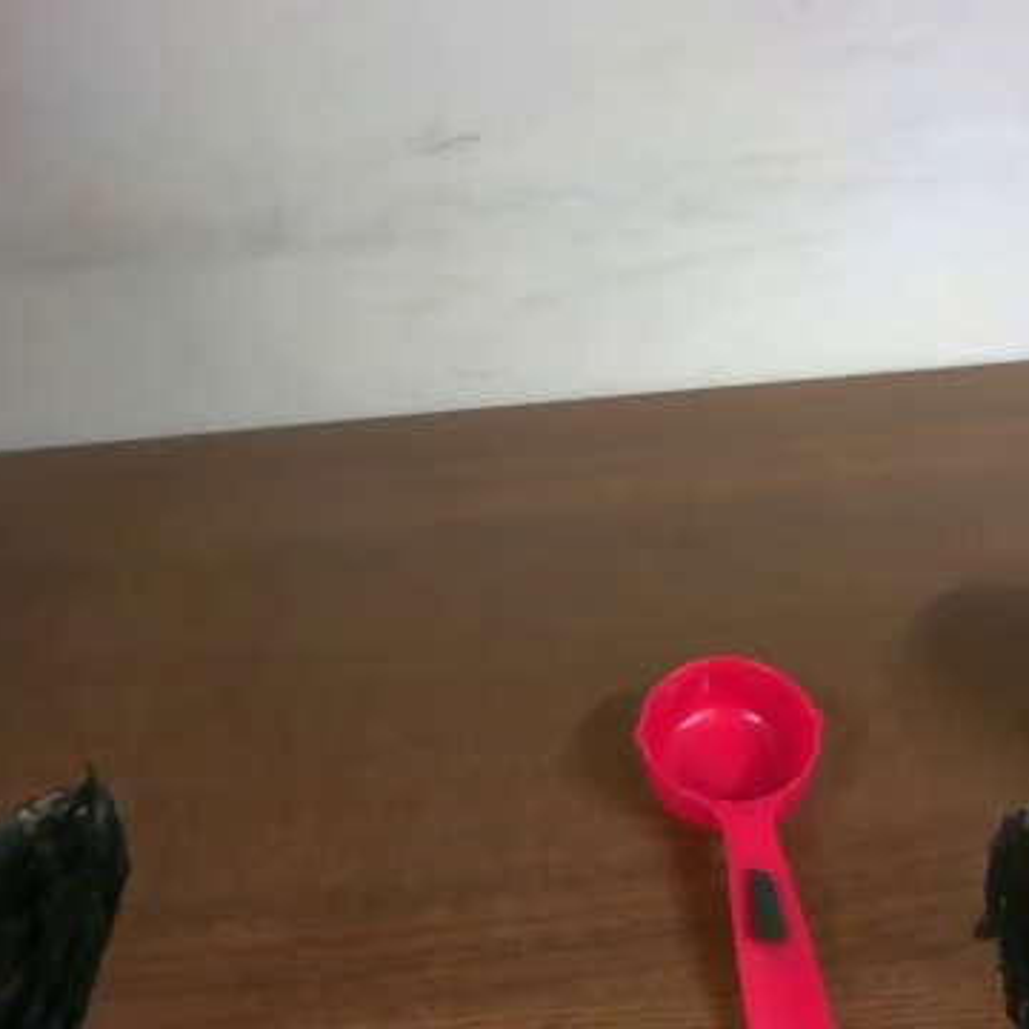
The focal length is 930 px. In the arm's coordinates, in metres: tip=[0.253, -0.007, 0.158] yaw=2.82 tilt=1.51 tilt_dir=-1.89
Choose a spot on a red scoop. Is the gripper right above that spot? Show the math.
Red scoop: pixel (727, 733)
Spot straight below the gripper: below the picture
Error right in the picture: about 0.039 m
Error up in the picture: about 0.177 m
Picture right, in the arm's axes = (cos(yaw), sin(yaw)) = (cos(2.82), sin(2.82)) = (-0.949, 0.316)
Picture up, in the arm's axes = (-sin(yaw), cos(yaw)) = (-0.316, -0.949)
Move = error right * picture right + error up * picture up = 0.039 * (-0.949, 0.316) + 0.177 * (-0.316, -0.949) = (-0.093, -0.156) m
Goal = tip + move = (0.253, -0.007) + (-0.093, -0.156) = (0.160, -0.163) m
Length of the move = sqrt((-0.093)^2 + (-0.156)^2) = 0.182 m
Lined up (within 0.02 m)? 0.182 >= 0.02, so no
